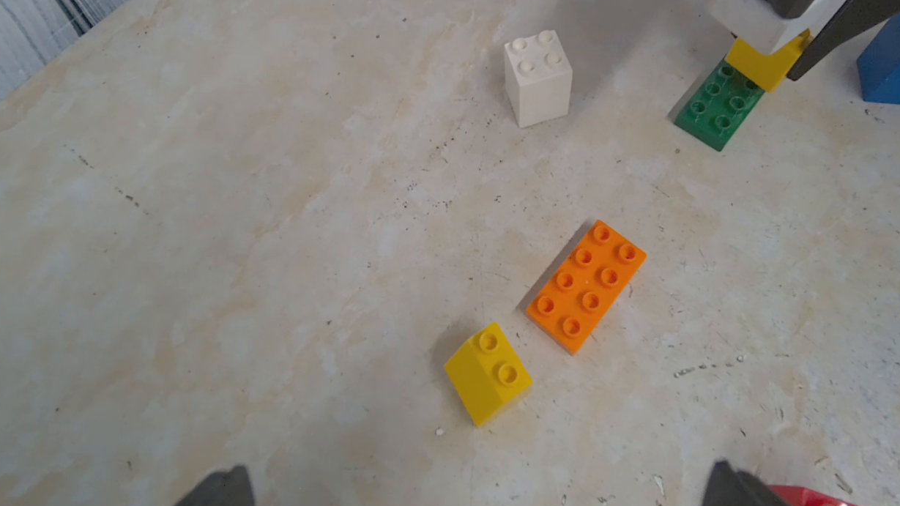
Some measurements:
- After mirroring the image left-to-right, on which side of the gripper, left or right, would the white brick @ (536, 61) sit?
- Left
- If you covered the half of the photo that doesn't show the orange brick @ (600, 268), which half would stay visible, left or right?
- Right
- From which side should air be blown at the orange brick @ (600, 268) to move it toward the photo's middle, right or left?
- Right
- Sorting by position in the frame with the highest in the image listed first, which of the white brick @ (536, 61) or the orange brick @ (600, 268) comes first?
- The white brick
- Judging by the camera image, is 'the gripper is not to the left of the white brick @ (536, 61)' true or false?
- False
